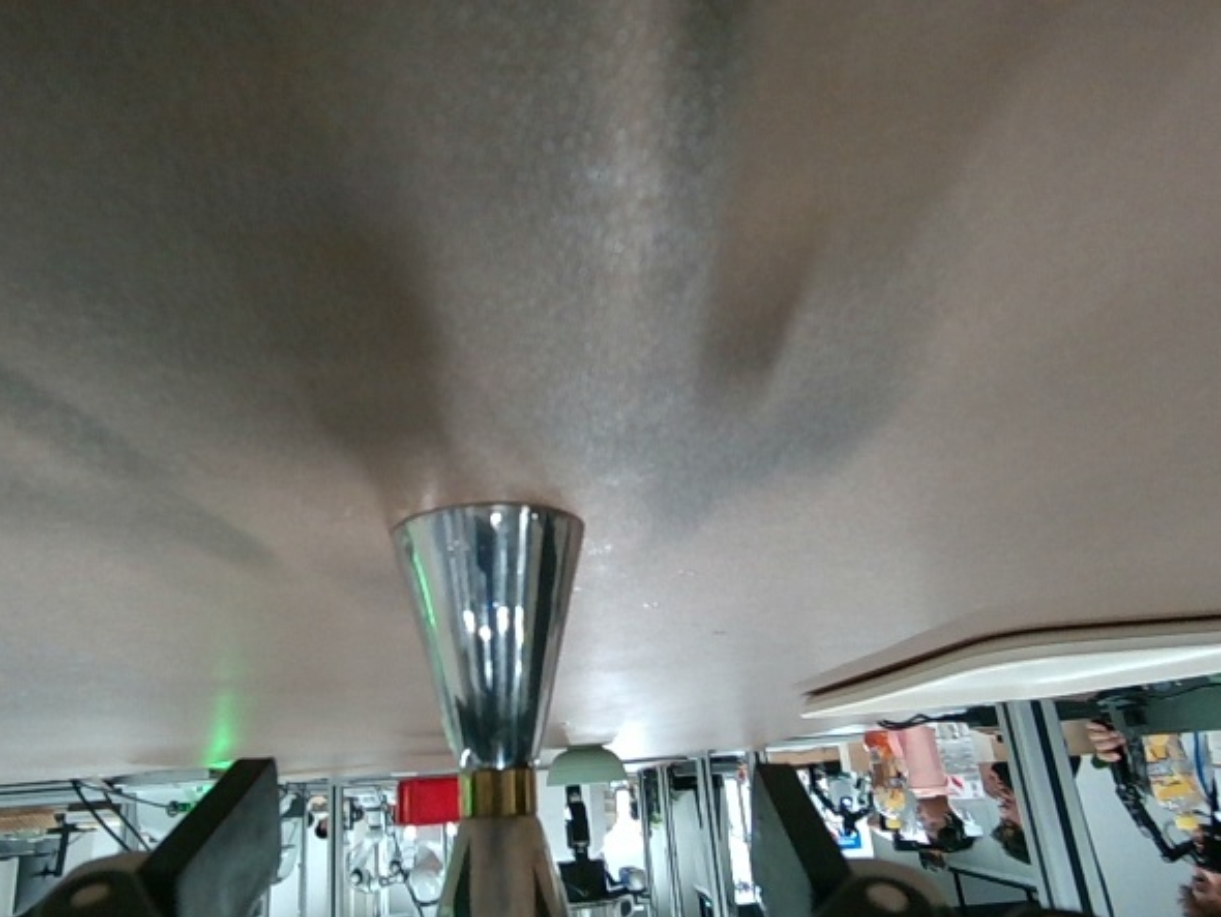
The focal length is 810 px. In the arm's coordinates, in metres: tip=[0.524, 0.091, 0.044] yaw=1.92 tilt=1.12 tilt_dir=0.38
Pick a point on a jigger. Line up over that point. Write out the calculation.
Jigger: pixel (487, 568)
Spot straight below the gripper: (497, 556)
Error right in the picture ≈ 0.000 m
Error up in the picture ≈ 0.028 m
Picture right, in the arm's axes = (cos(yaw), sin(yaw)) = (cos(1.92), sin(1.92)) = (-0.342, 0.940)
Picture up, in the arm's axes = (-sin(yaw), cos(yaw)) = (-0.940, -0.342)
Move = error right × picture right + error up × picture up = 0.000 × (-0.342, 0.940) + 0.028 × (-0.940, -0.342) = (-0.026, -0.010) m
New position = tip + move = (0.524, 0.091) + (-0.026, -0.010) = (0.498, 0.081) m
Distance to move = √((-0.026)² + (-0.010)²) = 0.028 m
Already lined up (within 0.02 m)? 0.028 ≥ 0.02, so no
